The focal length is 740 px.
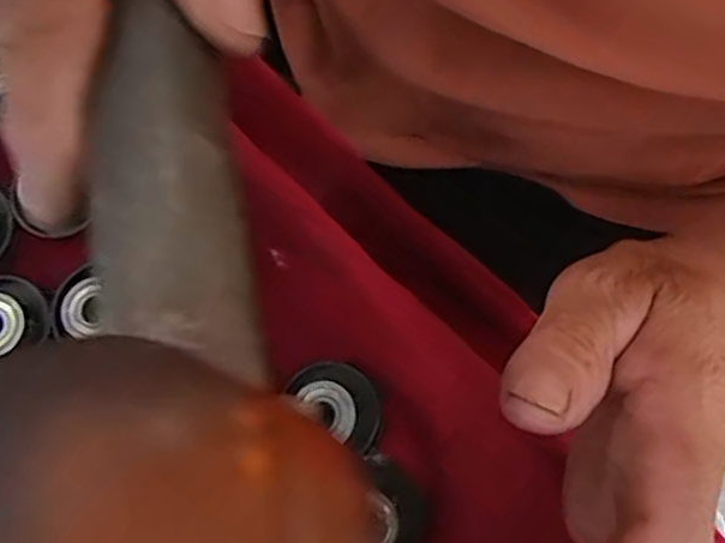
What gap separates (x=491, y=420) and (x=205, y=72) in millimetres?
145

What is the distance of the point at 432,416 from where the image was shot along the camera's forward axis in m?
0.242

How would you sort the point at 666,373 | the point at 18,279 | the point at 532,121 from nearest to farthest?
the point at 666,373 → the point at 18,279 → the point at 532,121

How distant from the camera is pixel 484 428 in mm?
240

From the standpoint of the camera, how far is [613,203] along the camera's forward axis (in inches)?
13.08

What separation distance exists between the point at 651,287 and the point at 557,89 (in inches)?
5.24

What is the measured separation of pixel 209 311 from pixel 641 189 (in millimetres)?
253

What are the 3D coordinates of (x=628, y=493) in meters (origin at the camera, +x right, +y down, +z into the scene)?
(0.062, 0.051, 0.168)

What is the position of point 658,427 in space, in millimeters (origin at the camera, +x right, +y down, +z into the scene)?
(71, 37, 171)

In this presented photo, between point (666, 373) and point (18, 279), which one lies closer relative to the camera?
point (666, 373)

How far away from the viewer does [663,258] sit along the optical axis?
21.8 centimetres

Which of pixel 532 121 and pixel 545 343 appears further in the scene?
pixel 532 121

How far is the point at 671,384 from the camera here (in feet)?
0.584

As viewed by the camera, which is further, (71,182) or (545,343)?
(545,343)

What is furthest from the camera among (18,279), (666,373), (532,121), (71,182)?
(532,121)

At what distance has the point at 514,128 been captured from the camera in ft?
1.062

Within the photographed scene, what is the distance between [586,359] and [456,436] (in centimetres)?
7.1

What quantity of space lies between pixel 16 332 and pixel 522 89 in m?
0.212

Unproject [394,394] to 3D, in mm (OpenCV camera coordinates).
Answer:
(12, 40, 245)

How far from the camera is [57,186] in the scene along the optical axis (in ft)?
0.509

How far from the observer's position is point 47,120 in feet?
0.500

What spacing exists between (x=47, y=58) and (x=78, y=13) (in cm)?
1.0

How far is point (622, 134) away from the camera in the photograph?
0.976 feet
